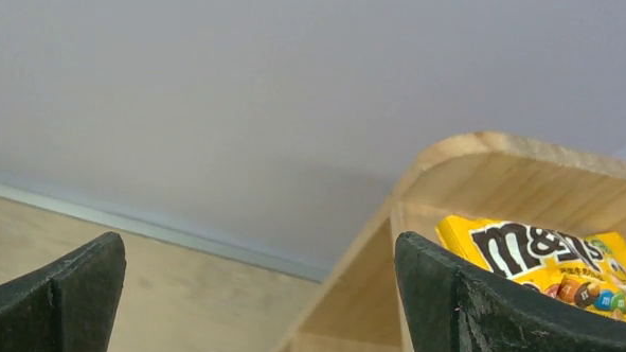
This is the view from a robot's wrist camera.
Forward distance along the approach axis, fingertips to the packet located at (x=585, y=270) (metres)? approx. 0.024 meters
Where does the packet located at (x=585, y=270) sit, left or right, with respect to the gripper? right
